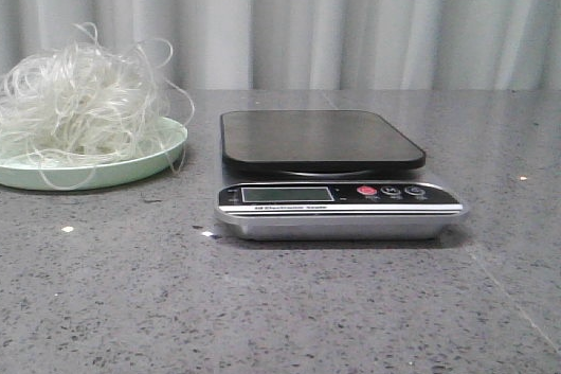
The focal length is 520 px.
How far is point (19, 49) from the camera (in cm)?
80.8
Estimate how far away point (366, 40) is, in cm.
80.1
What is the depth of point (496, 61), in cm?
76.4
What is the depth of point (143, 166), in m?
0.390
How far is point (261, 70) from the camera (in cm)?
82.7
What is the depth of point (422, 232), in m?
0.299
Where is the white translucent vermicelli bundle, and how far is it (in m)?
(55, 110), 0.411 m
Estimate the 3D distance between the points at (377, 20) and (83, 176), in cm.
61.1
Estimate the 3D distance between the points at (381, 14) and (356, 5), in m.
0.045
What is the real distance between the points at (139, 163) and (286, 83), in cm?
50.5
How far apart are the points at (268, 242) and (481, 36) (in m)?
0.690
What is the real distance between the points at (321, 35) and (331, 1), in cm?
4.5
